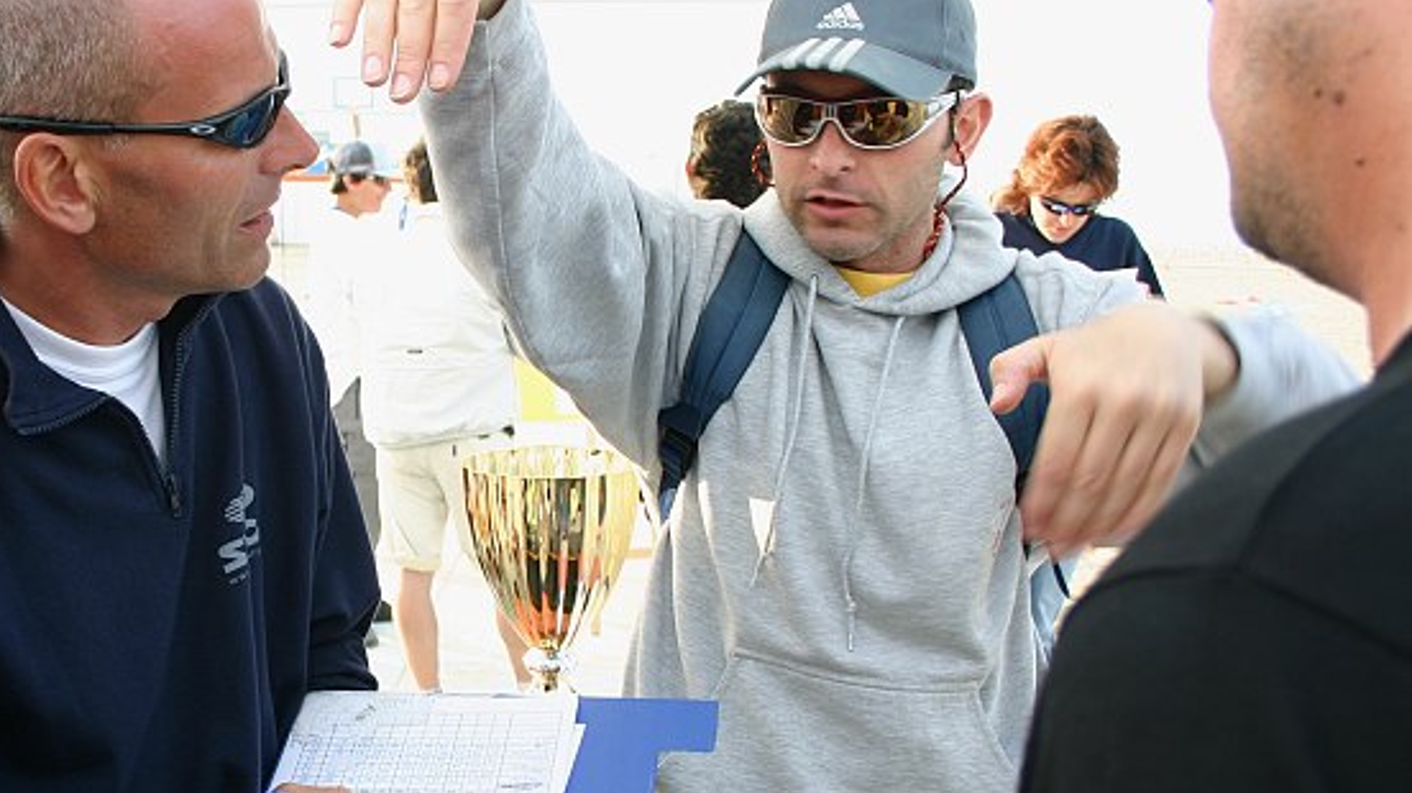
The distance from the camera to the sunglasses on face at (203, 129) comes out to 5.2 feet.
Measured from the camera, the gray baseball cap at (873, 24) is 5.6 feet away.
